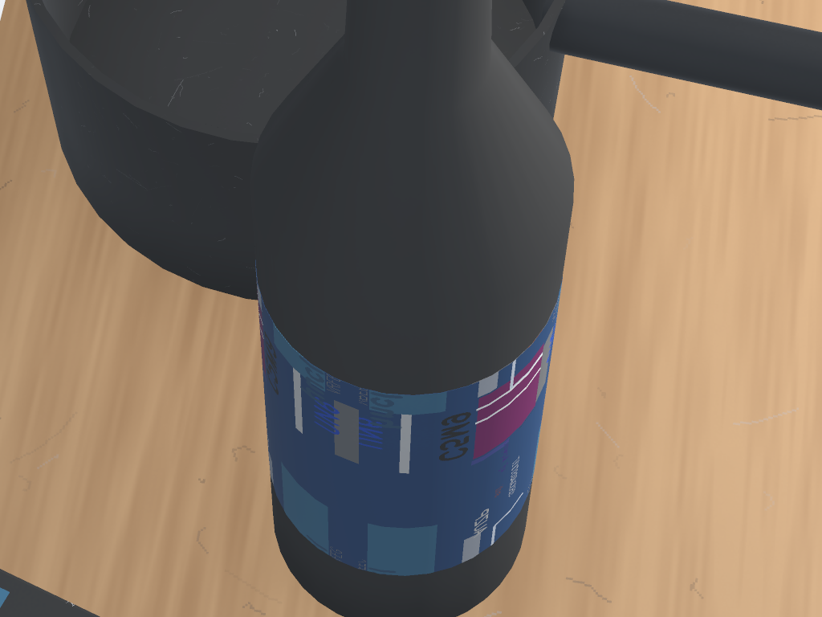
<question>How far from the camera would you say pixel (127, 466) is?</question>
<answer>The camera is 75.0 centimetres from pixel (127, 466).</answer>
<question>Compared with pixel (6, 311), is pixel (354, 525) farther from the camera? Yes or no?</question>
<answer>No</answer>
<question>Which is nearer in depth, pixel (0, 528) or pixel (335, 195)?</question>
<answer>I'd say pixel (335, 195).</answer>
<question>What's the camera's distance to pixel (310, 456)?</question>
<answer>Pixel (310, 456) sits about 64.6 centimetres away.</answer>
